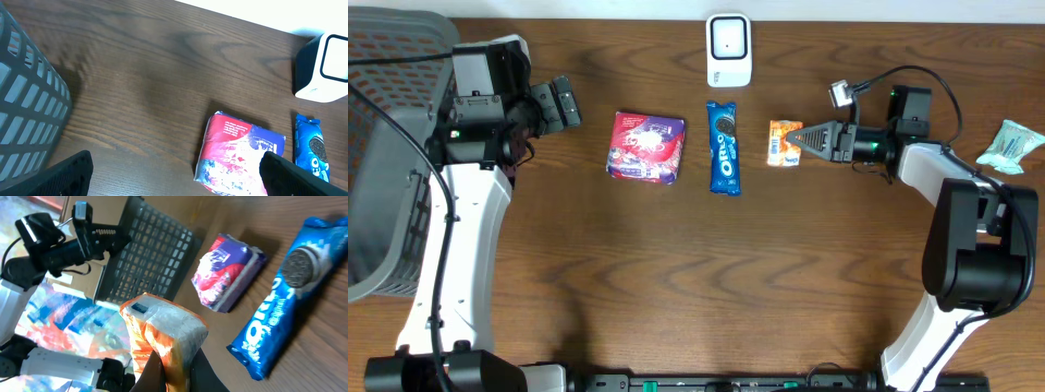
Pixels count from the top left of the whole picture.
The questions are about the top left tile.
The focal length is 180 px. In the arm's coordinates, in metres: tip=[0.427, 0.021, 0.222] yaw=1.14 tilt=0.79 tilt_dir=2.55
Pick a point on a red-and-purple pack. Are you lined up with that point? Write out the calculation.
Red-and-purple pack: at (239, 152)
Where the gripper would land, going straight down: (154, 157)
Offset right in the picture ≈ 0.129 m
Offset up in the picture ≈ 0.010 m
Picture right, in the arm's axes = (cos(yaw), sin(yaw)) = (cos(1.14), sin(1.14)) = (0.418, 0.909)
Picture up, in the arm's axes = (-sin(yaw), cos(yaw)) = (-0.909, 0.418)
Move = offset right * picture right + offset up * picture up = 0.129 * (0.418, 0.909) + 0.010 * (-0.909, 0.418) = (0.045, 0.121) m
Target = tip + move = (0.427, 0.021) + (0.045, 0.121) = (0.472, 0.142) m
Length of the move = sqrt(0.045^2 + 0.121^2) = 0.129 m
Lined up (within 0.02 m)? 0.129 >= 0.02, so no
